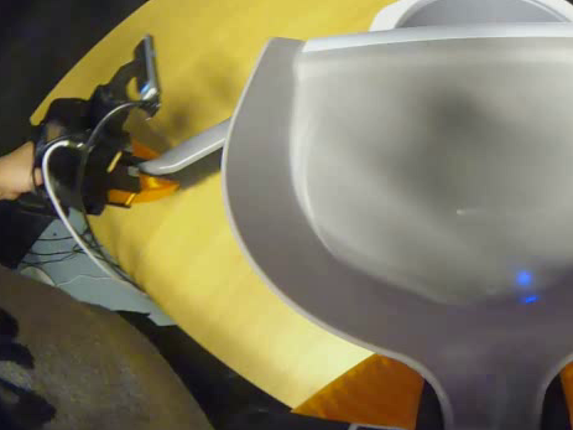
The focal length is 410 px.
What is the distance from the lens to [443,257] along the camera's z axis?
15.4cm

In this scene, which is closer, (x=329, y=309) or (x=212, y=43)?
(x=329, y=309)

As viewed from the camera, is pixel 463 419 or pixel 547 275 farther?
pixel 547 275

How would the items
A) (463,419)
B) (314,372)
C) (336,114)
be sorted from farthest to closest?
(314,372) > (336,114) > (463,419)

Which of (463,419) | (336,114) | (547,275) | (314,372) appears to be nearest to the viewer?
(463,419)

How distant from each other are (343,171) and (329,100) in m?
0.039

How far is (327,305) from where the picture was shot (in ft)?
0.458

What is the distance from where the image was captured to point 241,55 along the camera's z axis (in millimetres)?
586

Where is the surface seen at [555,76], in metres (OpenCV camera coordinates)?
(0.109, -0.067, 0.128)

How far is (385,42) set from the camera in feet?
0.535

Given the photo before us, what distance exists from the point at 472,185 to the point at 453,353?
8.1 centimetres

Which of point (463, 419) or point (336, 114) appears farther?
point (336, 114)

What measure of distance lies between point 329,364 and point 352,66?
16.54 inches

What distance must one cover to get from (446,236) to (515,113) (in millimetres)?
68

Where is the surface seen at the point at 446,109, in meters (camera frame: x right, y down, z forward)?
(0.068, -0.052, 0.155)

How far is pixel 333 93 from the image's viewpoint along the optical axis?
18.0 centimetres

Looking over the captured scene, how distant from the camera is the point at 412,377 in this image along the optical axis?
111 mm

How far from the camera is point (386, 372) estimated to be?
4.60 inches

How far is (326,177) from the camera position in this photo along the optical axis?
0.181 m

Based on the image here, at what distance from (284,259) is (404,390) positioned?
0.227 feet

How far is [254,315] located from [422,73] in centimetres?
43.5

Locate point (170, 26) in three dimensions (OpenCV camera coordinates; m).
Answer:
(-0.267, -0.367, 0.671)

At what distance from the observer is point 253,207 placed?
0.160 metres
